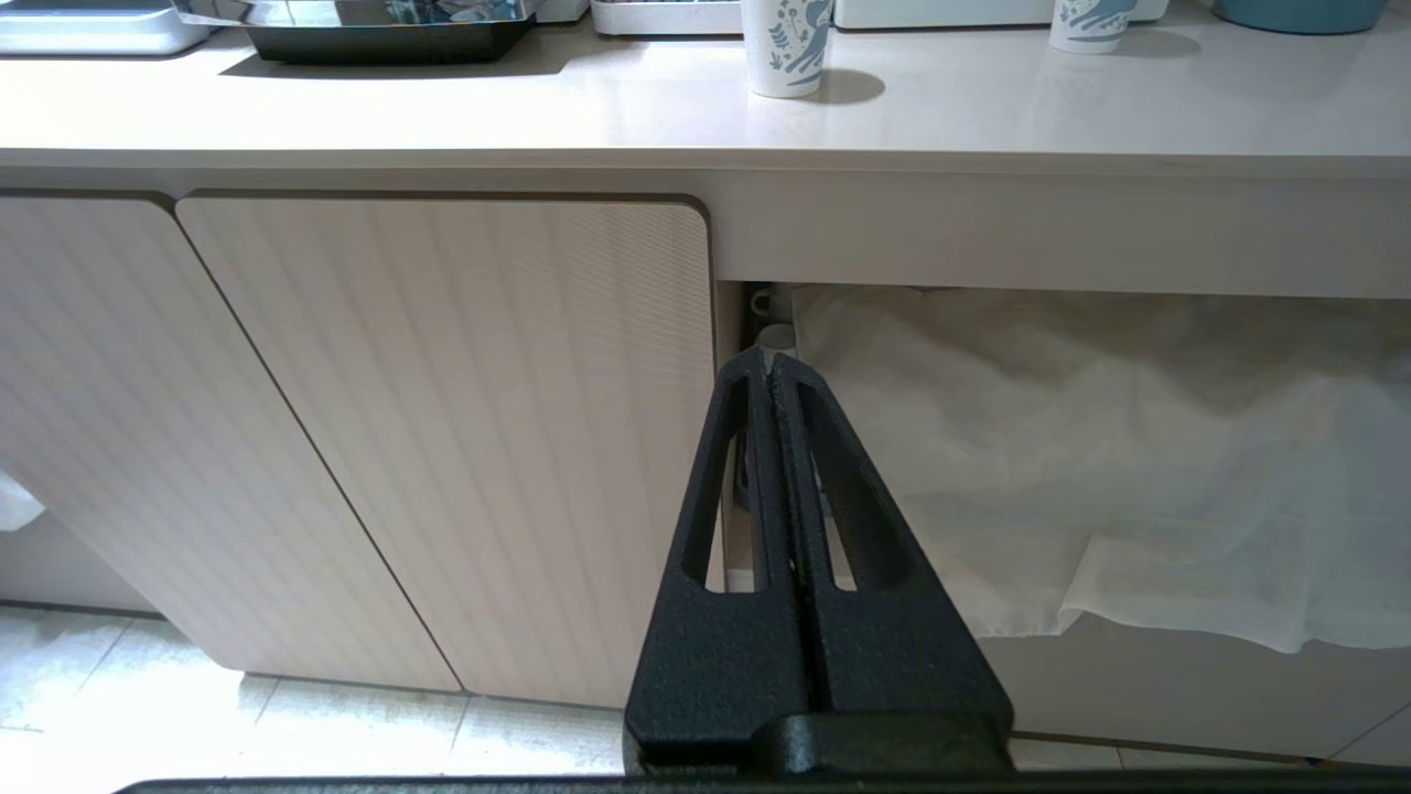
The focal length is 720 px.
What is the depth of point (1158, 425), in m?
0.719
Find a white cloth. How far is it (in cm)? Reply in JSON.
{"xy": [1139, 448], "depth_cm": 73.3}
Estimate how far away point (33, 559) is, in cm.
118.7
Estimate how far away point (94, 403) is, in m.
0.714
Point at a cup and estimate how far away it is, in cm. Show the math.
Pixel: (790, 70)
Edge pixels: (745, 49), (825, 49)
Size in the image = 825 − 745 = 80 px
Physical size ≈ 5.6 cm
Depth = focal length × physical size ÷ size in the image = 720 × 5.6 ÷ 80 = 50.4 cm
